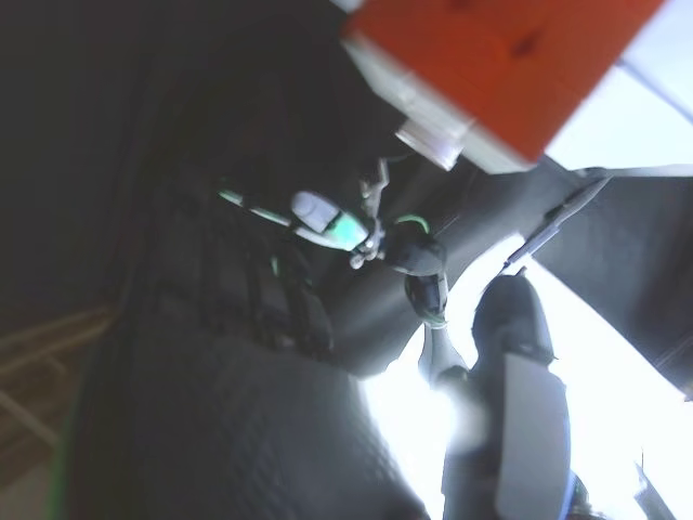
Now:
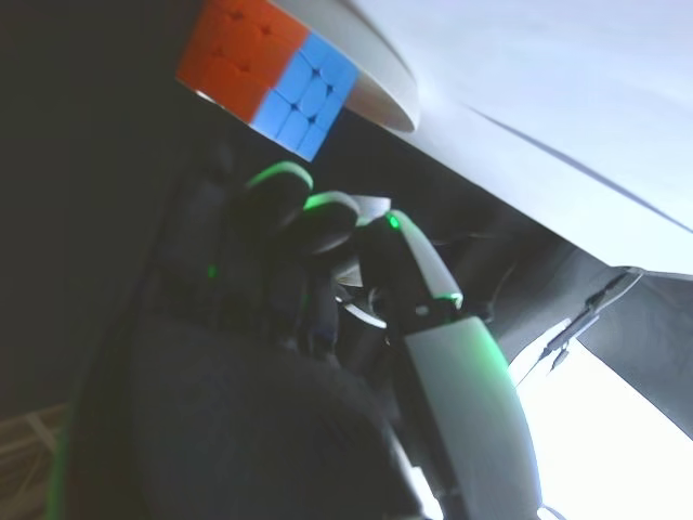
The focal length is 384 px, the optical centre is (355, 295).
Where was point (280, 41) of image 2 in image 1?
out of view
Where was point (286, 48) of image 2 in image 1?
out of view
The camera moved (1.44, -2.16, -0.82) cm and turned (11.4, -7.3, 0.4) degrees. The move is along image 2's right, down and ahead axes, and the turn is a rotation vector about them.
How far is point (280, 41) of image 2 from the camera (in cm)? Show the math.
In image 1: out of view, so can't triangulate
Depth ≈ 25.6 cm
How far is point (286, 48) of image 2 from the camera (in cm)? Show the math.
In image 1: out of view, so can't triangulate
Depth ≈ 25.6 cm
